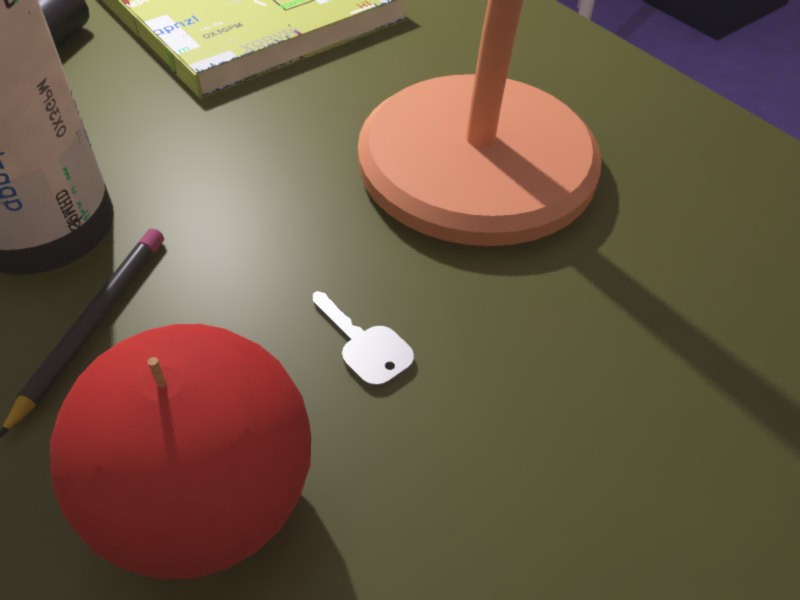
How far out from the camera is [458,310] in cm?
30.0

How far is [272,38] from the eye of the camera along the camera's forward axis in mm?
399

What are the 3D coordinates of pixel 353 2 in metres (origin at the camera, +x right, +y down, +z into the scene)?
(-0.027, -0.171, 0.425)

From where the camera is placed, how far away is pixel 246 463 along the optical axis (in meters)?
0.192

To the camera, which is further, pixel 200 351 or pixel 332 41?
pixel 332 41

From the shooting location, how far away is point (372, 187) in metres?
0.330

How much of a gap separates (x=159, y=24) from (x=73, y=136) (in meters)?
0.148

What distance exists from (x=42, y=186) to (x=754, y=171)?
320mm

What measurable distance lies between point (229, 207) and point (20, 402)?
0.402ft

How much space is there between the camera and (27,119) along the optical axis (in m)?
0.261

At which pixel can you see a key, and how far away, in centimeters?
(369, 348), 28.3 centimeters

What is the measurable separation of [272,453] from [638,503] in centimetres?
12.8

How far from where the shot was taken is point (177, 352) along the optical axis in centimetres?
20.2

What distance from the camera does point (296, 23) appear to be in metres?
0.409

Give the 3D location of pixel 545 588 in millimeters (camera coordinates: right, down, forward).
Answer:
(45, 90, 230)

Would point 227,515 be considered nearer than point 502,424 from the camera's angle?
Yes

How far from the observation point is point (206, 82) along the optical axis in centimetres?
38.6

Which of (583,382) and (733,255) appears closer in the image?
(583,382)
